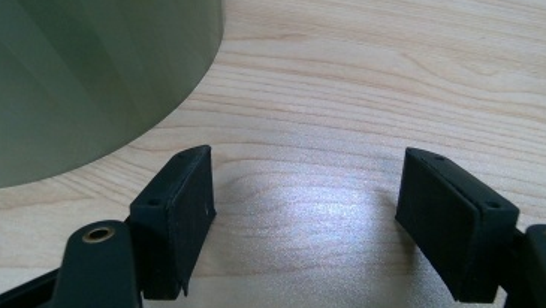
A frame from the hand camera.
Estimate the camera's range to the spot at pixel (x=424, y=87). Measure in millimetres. It's roughly 132 mm from the lens.
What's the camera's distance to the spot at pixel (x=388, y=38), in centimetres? Roughly 14.6 cm from the viewpoint.
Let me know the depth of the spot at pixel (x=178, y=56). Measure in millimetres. About 113 mm from the camera.
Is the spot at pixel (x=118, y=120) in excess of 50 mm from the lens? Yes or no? Yes.
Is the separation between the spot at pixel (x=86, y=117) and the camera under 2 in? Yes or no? No.
